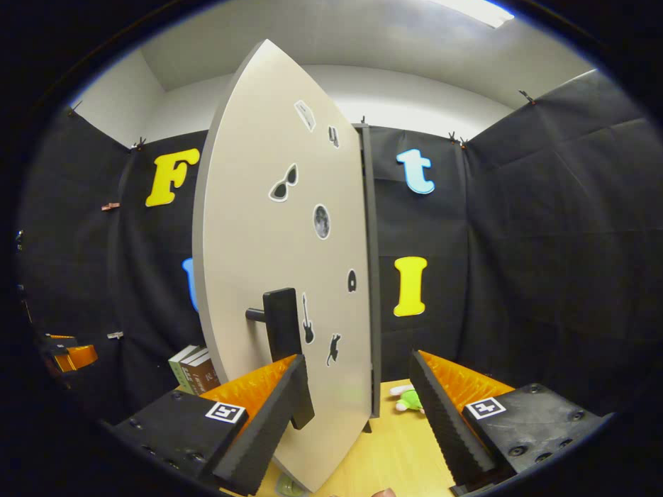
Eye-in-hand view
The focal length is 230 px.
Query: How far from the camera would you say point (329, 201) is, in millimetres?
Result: 331mm
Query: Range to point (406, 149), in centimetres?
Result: 105.1cm
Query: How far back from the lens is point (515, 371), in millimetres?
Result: 658mm
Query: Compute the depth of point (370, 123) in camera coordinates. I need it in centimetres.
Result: 105.6cm
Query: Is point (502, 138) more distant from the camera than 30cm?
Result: yes
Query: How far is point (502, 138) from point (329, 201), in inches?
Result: 39.7in
